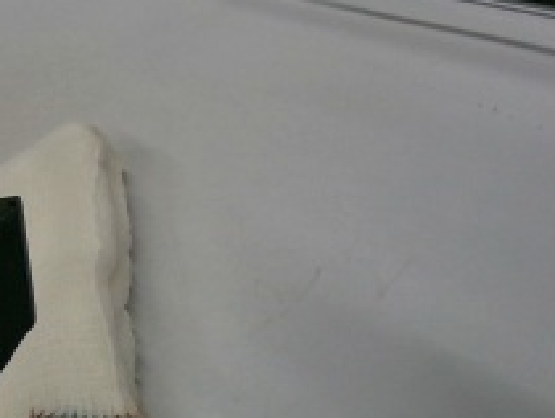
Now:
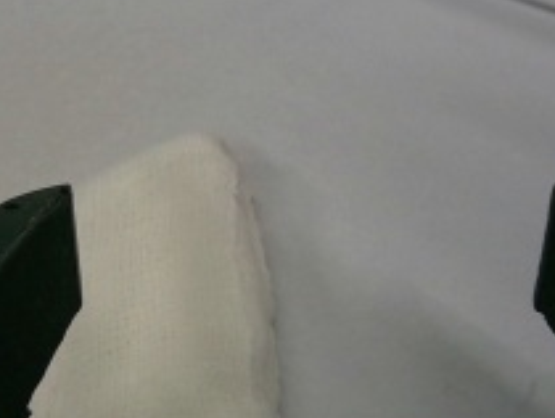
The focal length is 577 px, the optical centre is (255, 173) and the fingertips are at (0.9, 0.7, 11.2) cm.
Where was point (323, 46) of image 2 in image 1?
[191, 59]
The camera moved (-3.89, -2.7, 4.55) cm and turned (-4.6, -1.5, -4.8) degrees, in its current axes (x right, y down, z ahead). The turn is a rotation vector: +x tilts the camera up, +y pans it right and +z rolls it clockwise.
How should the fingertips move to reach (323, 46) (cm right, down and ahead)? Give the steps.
Match in image 1: (191, 59)
Lens distortion: small
With the camera's turn undone = (191, 59) rotated by (4.6, 1.5, 4.8) degrees = (217, 6)
Parallax in x = 217 - 323 = -106 px
Pixels from centre = 217 - 255 = -38 px
Depth = (focal length * move right - pixels from centre * move ahead) / parallax = (577 * (-3.89) - (-38) * 4.55) / (-106) = (-2244.53 - (-172.9)) / (-106) = -2071.63 / (-106) = 19.5 cm
Right of the camera = (x - centre x) * depth / focal length = (323 - 255) * 19.5 / 577 = 2.3 cm
Down from the camera = (y - centre y) * depth / focal length = (46 - 173) * 19.5 / 577 = -4.3 cm
Offset = (right, down, depth) - fingertips = (2.3, -4.3, 19.5) - (0.9, 0.7, 11.2) = (1.4, -5.0, 8.3) cm
Would the fingertips close on that exact spot? no
